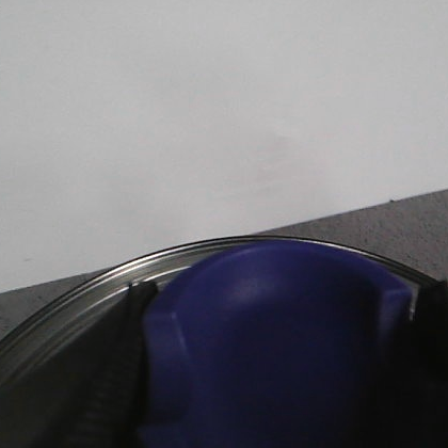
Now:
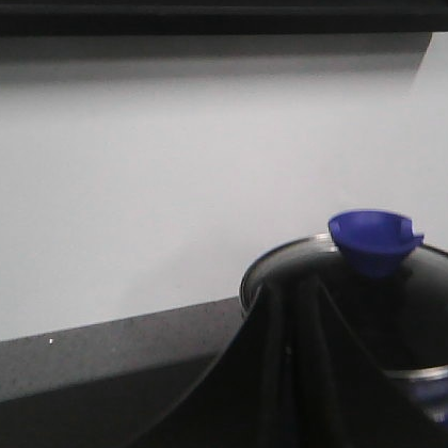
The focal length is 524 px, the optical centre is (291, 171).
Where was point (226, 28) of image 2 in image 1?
out of view
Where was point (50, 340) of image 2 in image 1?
out of view
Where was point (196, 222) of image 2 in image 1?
[43, 172]
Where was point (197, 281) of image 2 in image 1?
[56, 251]
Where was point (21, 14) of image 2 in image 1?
out of view
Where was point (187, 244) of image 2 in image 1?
[31, 205]
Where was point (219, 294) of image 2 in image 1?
[93, 265]
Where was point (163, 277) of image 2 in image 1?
out of view
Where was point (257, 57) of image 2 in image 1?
out of view
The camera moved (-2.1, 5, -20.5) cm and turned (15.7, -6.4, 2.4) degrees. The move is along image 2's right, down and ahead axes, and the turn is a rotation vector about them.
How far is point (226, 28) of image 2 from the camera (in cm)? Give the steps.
In image 1: out of view, so can't triangulate
Depth ≈ 44.6 cm
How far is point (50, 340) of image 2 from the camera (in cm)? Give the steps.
In image 1: out of view, so can't triangulate
Depth ≈ 52.1 cm
